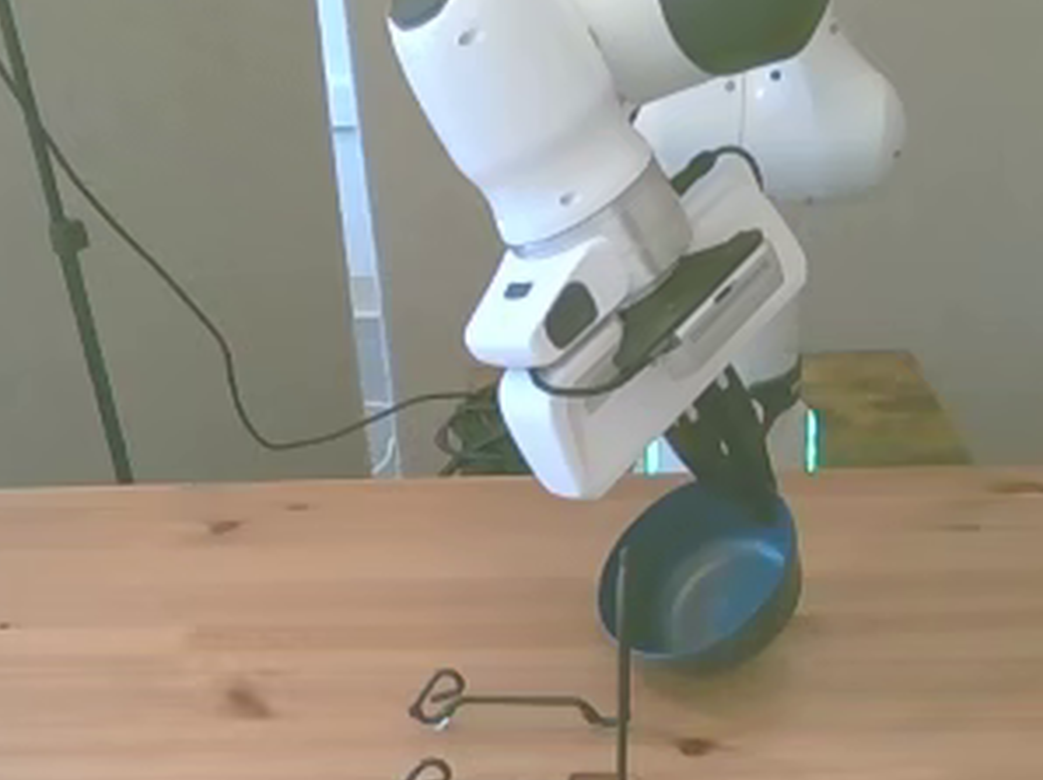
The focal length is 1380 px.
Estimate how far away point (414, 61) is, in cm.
63.7
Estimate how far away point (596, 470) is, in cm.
71.3
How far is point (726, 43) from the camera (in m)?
0.647
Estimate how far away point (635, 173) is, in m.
0.673
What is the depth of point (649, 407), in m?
0.726
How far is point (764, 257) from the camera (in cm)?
75.4
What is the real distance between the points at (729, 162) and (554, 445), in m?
0.194
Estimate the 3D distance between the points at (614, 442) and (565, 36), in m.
0.199
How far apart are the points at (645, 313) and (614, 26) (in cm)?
14.0
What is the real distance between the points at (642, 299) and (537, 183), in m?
0.082
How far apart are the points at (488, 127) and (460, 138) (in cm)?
1.8
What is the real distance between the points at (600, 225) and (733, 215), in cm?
10.6
